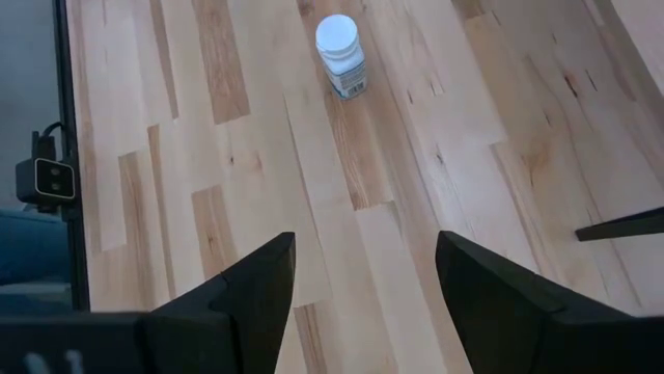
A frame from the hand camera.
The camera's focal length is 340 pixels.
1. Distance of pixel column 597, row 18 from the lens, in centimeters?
36.5 centimeters
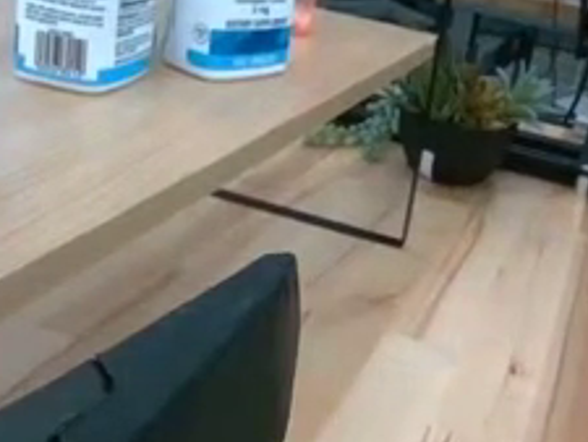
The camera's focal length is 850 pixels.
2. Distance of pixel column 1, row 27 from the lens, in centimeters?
39.3 centimeters
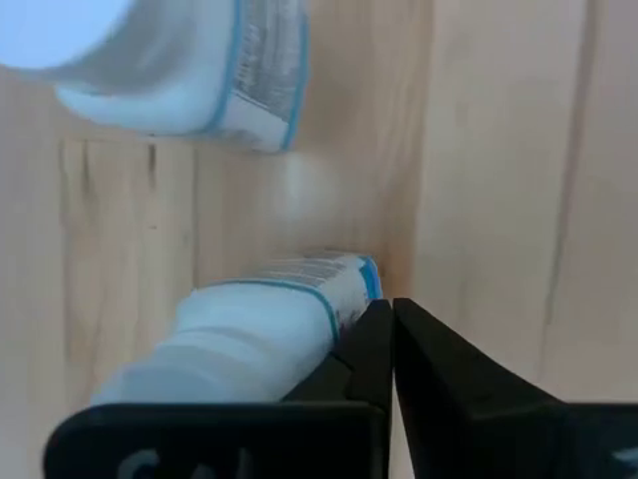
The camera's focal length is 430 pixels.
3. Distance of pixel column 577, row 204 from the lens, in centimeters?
11.8 centimeters
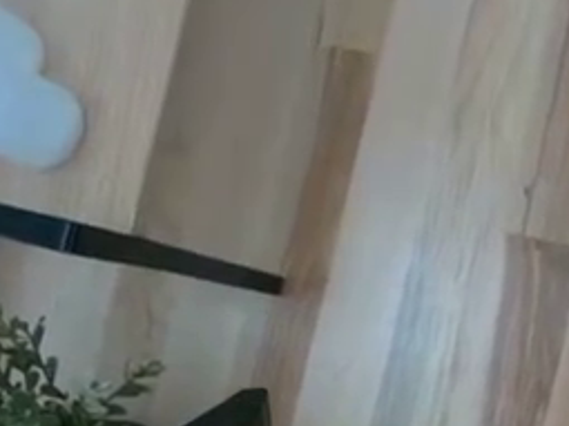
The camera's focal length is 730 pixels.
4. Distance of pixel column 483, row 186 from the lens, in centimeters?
37.5 centimeters
